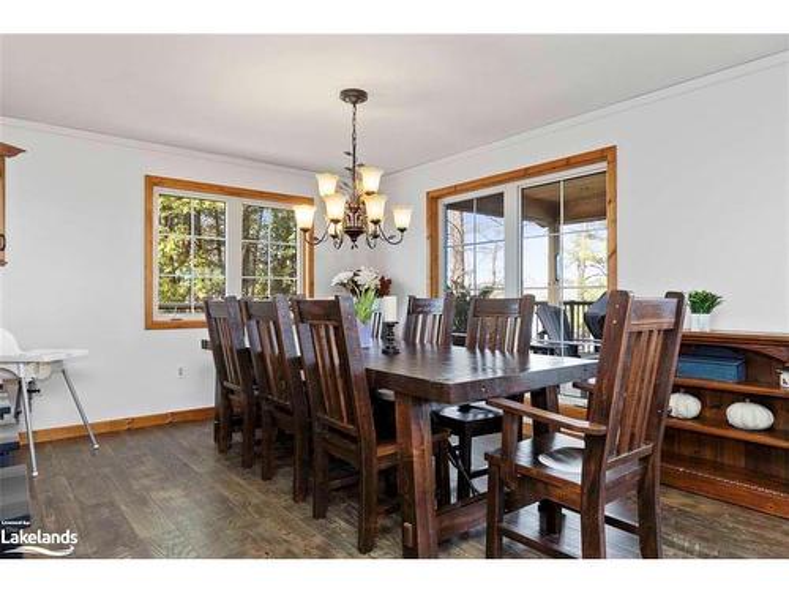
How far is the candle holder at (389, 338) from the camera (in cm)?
282.8
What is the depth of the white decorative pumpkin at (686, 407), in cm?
290.8
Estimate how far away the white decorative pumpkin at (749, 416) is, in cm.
263.5
